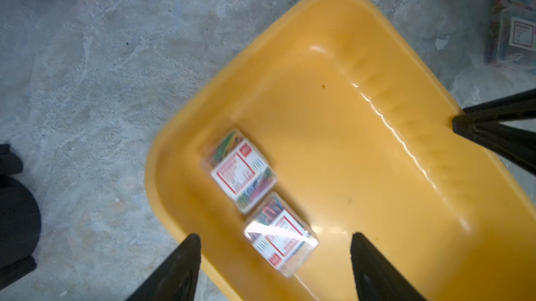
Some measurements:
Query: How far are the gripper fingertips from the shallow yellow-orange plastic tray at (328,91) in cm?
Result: 18.2 cm.
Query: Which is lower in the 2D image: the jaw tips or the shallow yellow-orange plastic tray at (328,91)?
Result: The jaw tips.
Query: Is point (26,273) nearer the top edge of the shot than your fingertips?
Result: No.
